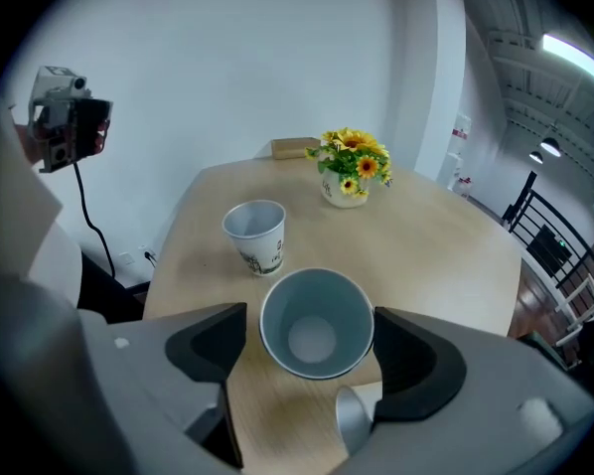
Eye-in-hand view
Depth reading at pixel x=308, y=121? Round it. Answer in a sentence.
The depth of pixel x=308, y=121 is 26 inches.
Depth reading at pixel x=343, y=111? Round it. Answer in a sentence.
The depth of pixel x=343, y=111 is 27 inches.
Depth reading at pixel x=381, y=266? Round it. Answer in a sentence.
The depth of pixel x=381, y=266 is 9 inches.
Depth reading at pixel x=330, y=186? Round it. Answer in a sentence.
The depth of pixel x=330, y=186 is 13 inches.
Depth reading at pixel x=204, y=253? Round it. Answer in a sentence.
The depth of pixel x=204, y=253 is 10 inches.
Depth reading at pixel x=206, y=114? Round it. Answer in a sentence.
The depth of pixel x=206, y=114 is 20 inches.
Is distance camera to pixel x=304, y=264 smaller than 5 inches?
No.
